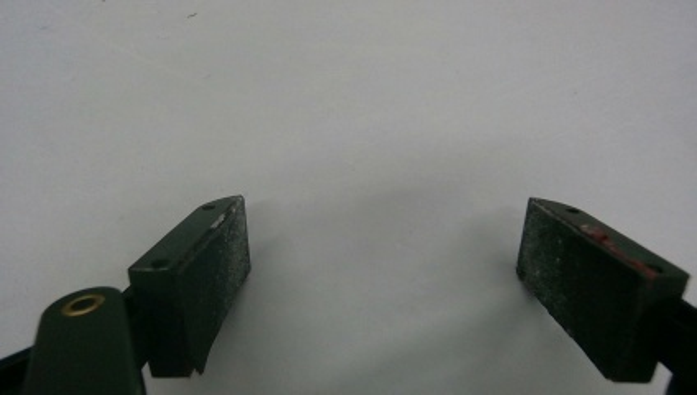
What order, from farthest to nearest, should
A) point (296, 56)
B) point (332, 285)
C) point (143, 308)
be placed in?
point (296, 56) > point (332, 285) > point (143, 308)

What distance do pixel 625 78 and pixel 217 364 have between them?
0.180 meters

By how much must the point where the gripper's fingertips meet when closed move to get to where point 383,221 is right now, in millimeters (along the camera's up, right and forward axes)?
(-1, 1, 0)

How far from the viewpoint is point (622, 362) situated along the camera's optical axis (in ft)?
0.207

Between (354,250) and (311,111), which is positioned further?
(311,111)

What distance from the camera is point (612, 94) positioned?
0.138m

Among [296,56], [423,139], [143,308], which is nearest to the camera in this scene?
[143,308]

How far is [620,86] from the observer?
0.140 meters

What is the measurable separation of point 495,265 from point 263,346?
71 mm

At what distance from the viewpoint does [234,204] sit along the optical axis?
8.6cm

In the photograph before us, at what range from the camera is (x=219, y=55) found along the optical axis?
0.148m

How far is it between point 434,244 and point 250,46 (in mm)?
111

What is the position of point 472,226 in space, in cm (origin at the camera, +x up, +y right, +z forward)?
(-0.9, 4.0, 11.2)

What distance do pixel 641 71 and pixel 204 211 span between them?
6.88 inches

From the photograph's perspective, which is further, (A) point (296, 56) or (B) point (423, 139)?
(A) point (296, 56)

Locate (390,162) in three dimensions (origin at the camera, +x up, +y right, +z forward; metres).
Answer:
(0.012, 0.015, 0.123)

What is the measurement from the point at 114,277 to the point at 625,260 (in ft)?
0.414

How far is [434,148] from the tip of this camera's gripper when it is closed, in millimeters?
34

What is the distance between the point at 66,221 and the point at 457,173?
0.422ft

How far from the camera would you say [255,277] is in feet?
0.343

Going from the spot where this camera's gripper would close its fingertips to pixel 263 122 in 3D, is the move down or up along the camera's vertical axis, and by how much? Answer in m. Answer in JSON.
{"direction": "up", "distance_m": 0.034}

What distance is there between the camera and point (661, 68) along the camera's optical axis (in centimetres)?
14.6

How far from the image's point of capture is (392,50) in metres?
0.150

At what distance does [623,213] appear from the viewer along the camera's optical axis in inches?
4.47

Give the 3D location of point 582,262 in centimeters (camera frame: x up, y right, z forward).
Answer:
(-1.3, 4.7, 7.1)

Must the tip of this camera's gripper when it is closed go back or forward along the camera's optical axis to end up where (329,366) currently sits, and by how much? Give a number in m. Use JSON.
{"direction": "back", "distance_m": 0.019}

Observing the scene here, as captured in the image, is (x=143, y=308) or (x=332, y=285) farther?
(x=332, y=285)
